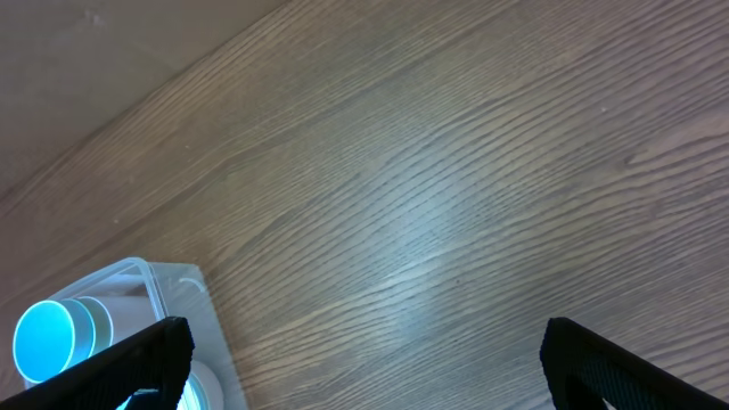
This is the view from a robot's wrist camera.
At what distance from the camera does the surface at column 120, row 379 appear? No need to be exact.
Approximately 70 mm.
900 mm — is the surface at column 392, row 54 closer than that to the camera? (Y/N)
Y.
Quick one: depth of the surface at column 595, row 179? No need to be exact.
Approximately 364 mm.
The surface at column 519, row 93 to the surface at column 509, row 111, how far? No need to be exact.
Approximately 21 mm.
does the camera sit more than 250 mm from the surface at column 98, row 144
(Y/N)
Y.
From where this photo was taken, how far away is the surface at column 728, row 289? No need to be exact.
Approximately 326 mm.
